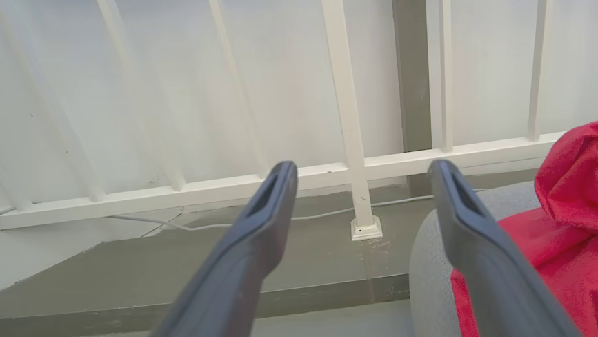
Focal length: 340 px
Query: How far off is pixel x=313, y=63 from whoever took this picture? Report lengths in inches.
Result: Approximately 34.7 in.
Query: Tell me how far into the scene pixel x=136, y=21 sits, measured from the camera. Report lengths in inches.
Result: It's roughly 34.6 in from the lens.
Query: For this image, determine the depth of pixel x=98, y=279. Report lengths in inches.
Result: About 36.0 in from the camera.
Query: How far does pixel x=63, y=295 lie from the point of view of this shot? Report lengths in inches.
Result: It's 34.9 in away.
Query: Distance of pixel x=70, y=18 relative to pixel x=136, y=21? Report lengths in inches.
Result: Best guess: 5.8 in.
